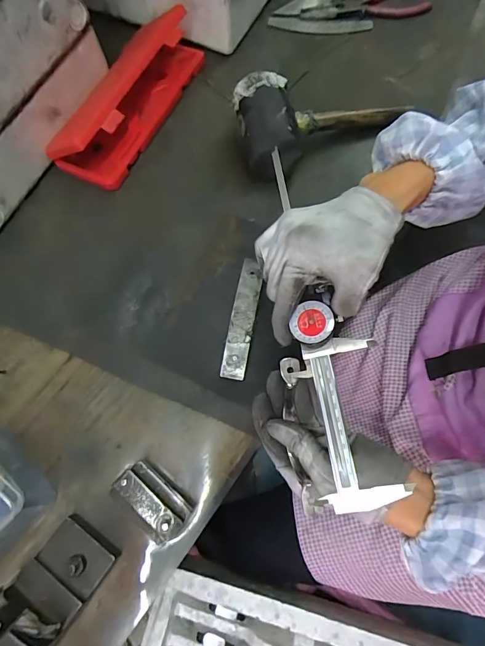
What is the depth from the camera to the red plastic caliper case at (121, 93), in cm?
50.7
